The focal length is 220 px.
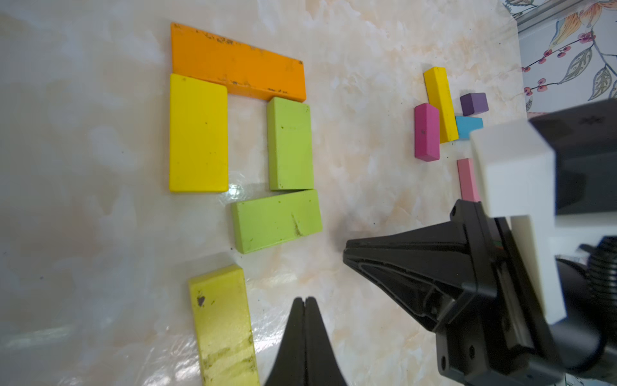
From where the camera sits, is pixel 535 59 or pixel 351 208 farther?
pixel 535 59

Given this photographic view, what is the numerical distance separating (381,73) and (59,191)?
26.9 cm

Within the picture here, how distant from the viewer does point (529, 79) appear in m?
0.588

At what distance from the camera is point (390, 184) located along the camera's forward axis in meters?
0.230

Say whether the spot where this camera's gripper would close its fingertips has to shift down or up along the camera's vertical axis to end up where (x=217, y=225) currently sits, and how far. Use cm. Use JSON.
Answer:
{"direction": "up", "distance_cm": 2.9}

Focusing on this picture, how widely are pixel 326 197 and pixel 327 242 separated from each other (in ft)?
0.115

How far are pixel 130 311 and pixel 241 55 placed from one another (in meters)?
0.150

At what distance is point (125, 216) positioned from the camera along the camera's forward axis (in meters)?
0.113

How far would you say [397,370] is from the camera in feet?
0.701

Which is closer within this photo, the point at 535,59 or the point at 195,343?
the point at 195,343

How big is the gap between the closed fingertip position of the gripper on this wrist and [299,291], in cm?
7.2

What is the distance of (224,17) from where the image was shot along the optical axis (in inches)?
5.86

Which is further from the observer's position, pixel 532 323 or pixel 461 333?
pixel 461 333

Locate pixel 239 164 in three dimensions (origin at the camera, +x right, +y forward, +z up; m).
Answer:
(-0.045, 0.147, 0.015)

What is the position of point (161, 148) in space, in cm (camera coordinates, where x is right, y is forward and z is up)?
(-8.2, 12.3, 2.1)

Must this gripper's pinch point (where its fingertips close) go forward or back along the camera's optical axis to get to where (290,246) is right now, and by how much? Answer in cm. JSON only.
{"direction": "forward", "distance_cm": 6.7}

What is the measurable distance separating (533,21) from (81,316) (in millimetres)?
975

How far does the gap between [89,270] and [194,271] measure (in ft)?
0.152

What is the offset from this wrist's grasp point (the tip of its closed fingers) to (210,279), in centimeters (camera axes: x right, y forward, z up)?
(-5.3, 2.5, 0.3)

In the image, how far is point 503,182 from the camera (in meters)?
0.083

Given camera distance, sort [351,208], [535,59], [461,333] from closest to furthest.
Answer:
1. [461,333]
2. [351,208]
3. [535,59]

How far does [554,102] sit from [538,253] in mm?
746

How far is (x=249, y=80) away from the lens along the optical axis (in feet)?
0.459

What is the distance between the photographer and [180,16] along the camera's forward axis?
5.28 inches

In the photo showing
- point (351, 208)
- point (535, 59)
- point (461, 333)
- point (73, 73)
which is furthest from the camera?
point (535, 59)

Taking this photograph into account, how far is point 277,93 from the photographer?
0.496 feet

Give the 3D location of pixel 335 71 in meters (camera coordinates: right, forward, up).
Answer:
(0.028, 0.201, 0.102)
